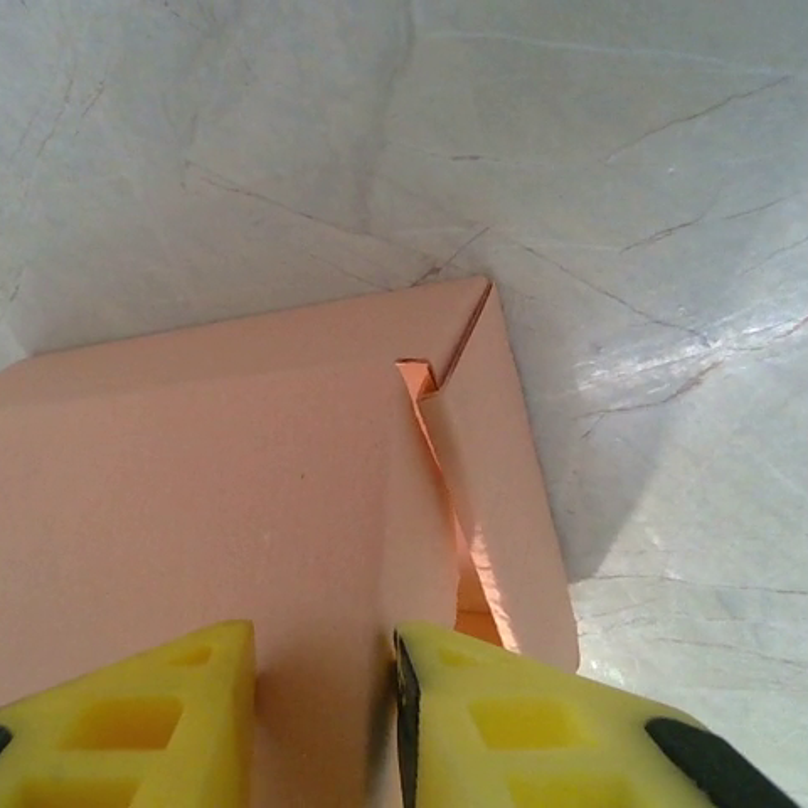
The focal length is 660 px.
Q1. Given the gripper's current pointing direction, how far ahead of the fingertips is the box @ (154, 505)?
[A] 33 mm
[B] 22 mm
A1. [A]

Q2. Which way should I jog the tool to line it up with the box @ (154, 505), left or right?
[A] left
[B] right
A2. [A]

